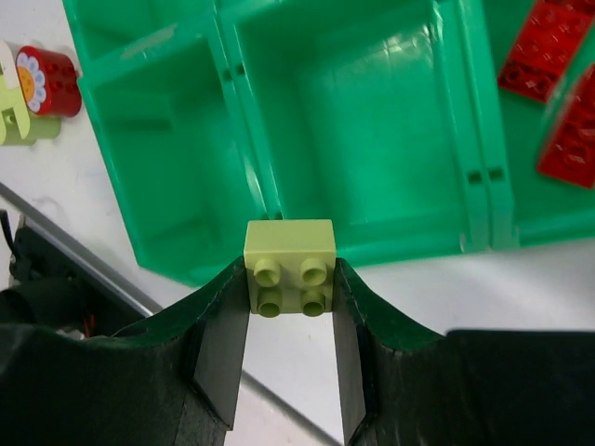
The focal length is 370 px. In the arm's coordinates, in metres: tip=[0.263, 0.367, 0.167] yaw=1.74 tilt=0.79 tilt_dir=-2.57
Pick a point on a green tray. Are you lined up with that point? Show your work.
Green tray: at (244, 111)
Going straight down, the gripper lands at: (291, 266)
Offset right in the image ≈ -0.058 m
Offset up in the image ≈ 0.071 m
Image right, in the arm's axes = (cos(yaw), sin(yaw)) = (cos(1.74), sin(1.74)) = (-0.168, 0.986)
Image up, in the arm's axes = (-sin(yaw), cos(yaw)) = (-0.986, -0.168)
Move = offset right × image right + offset up × image up = -0.058 × (-0.168, 0.986) + 0.071 × (-0.986, -0.168) = (-0.060, -0.069) m
New position = tip + move = (0.263, 0.367) + (-0.060, -0.069) = (0.203, 0.298) m
Distance to move = √((-0.060)² + (-0.069)²) = 0.091 m
Lined up (within 0.02 m)? 0.091 ≥ 0.02, so no
